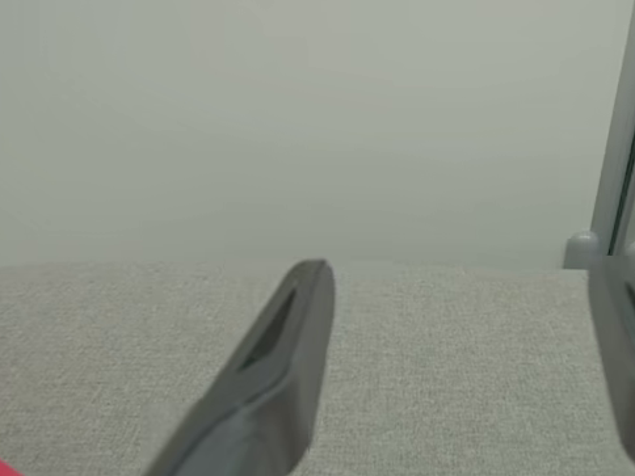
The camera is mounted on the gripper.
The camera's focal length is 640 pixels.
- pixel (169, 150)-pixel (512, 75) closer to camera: pixel (512, 75)
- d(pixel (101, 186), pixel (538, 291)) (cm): 56.1
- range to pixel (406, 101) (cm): 70.0
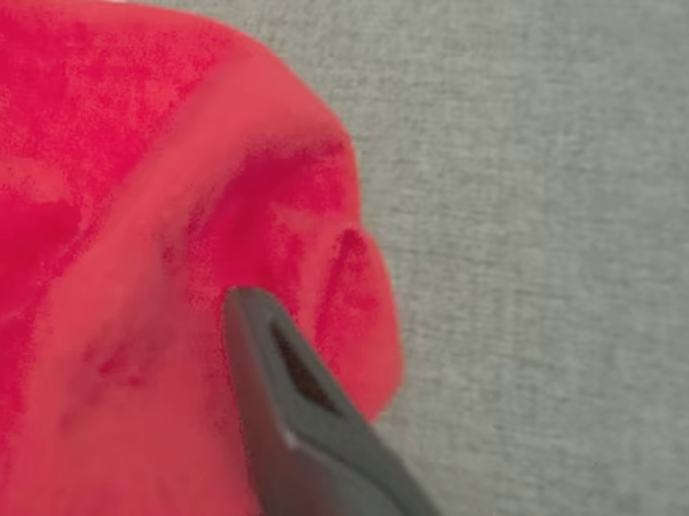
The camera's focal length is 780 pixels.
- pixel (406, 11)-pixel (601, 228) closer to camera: pixel (601, 228)
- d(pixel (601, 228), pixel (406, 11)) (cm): 6.0
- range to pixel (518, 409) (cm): 13.6
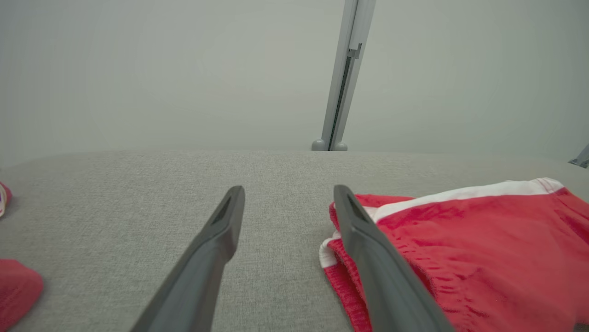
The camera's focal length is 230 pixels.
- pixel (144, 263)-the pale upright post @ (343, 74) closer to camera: pixel (144, 263)
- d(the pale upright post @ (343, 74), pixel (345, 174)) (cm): 40.7
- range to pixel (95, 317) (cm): 13.5
